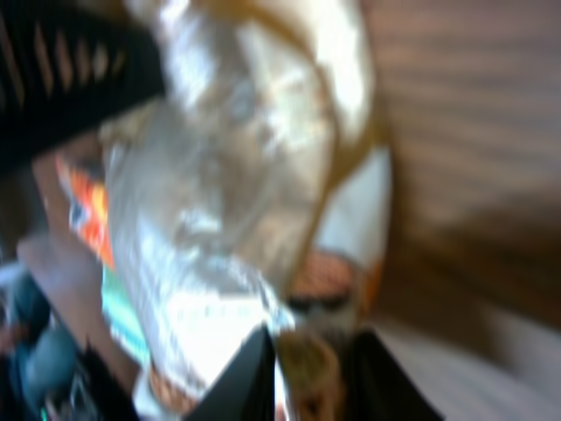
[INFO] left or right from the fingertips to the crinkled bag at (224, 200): Left.
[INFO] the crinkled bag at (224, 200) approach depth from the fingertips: 4 cm.
